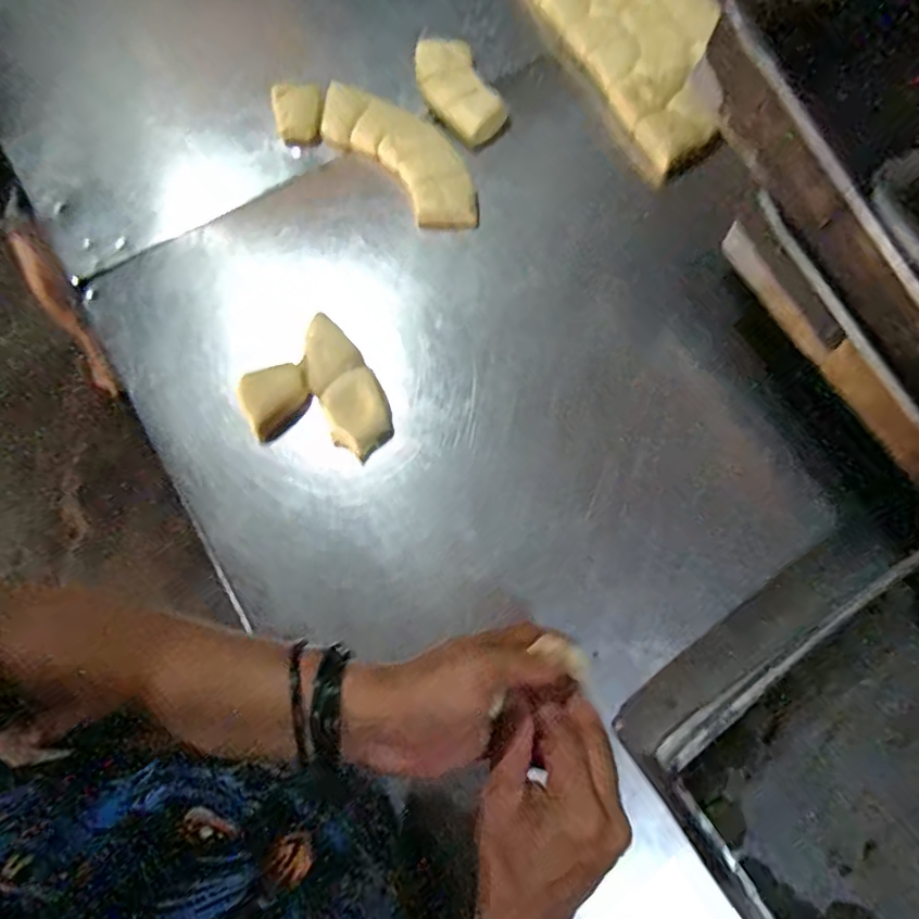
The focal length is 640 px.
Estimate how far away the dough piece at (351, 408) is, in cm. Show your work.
Opposite edges: (342, 373), (372, 453)
Real size ~ 7.3 cm
Apparent size = sqrt((372 - 342)**2 + (453 - 373)**2) = 85 px
Depth = focal length * real size / apparent size = 640 * 7.3 / 85 = 55.0 cm
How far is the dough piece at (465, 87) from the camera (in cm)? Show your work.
Opposite edges: (422, 38), (488, 142)
Real size ~ 13.0 cm
Apparent size = sqrt((488 - 422)**2 + (142 - 38)**2) = 123 px
Depth = focal length * real size / apparent size = 640 * 13.0 / 123 = 67.6 cm
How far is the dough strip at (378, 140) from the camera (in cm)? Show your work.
Opposite edges: (271, 89), (479, 216)
Real size ~ 24.8 cm
Apparent size = sqrt((479 - 271)**2 + (216 - 89)**2) = 244 px
Depth = focal length * real size / apparent size = 640 * 24.8 / 244 = 65.0 cm
